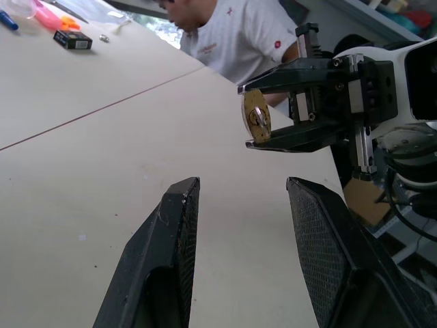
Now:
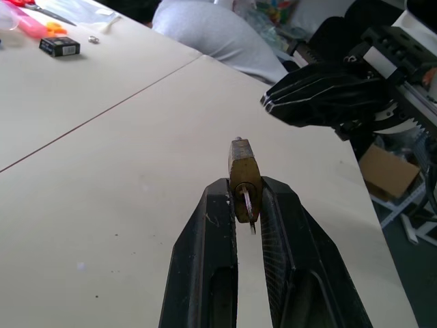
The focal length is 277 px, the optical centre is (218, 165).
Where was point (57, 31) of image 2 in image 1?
[71, 25]
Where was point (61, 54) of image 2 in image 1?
[73, 47]
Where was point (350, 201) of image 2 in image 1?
hidden
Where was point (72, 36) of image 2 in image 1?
[85, 32]
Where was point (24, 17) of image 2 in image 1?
[42, 8]
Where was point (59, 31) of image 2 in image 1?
[73, 26]
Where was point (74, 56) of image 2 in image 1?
[85, 50]
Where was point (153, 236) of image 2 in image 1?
hidden
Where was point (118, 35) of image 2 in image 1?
[127, 37]
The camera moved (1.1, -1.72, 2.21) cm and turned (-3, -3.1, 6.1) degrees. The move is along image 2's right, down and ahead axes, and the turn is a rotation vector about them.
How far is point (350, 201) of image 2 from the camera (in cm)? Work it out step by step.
Same point in image 1: hidden, so can't triangulate
Depth by eye ≈ 37.5 cm
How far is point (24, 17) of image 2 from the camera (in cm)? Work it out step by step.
Same point in image 1: (42, 8)
Lens distortion: small
Corrected for the turn = (42, 8) rotated by (3, 3.1, -6.1) degrees = (41, 13)
Shift in x = 41 - 24 = 17 px
Pixels from centre = 41 - 218 = -177 px
Depth = (focal length · move right - pixels from centre · move ahead) / shift = (277 · 1.1 - (-177) · 2.21) / 17 = (304.7 - (-391.17)) / 17 = 695.87 / 17 = 40.9 cm
